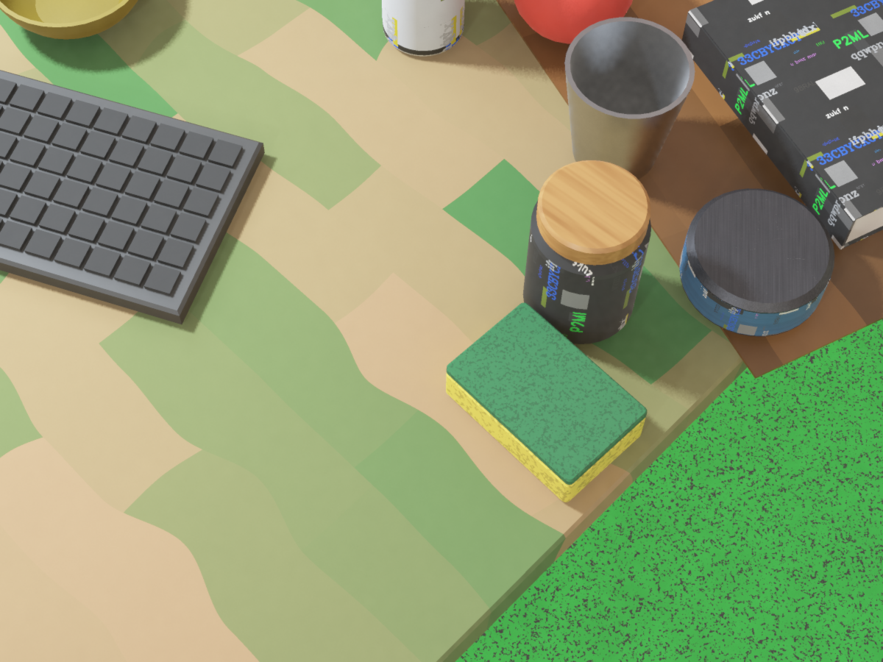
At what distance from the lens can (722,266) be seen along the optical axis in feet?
2.771

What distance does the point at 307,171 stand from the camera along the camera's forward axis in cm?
92.0

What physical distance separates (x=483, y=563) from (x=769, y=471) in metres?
1.052

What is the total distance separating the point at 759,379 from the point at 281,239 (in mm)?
1071

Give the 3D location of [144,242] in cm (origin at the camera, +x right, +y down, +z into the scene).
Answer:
(-17.4, -5.2, 87.3)

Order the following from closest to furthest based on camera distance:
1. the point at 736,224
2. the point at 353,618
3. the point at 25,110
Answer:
the point at 353,618
the point at 736,224
the point at 25,110

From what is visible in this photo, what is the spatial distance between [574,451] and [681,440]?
40.56 inches

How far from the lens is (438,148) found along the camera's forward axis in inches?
36.59

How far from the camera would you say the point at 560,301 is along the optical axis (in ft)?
2.690

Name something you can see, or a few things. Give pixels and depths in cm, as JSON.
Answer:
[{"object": "cup", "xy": [628, 84], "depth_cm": 91.4}, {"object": "jar", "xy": [587, 249], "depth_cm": 77.5}]

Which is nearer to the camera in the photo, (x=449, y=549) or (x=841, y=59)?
(x=449, y=549)

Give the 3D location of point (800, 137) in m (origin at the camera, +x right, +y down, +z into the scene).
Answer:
(0.215, -0.116, 0.894)

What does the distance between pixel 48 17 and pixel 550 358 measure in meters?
0.415

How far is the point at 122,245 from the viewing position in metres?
0.872

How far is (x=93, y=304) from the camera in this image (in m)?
0.872

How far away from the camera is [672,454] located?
178.9 centimetres

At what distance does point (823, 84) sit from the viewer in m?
0.914
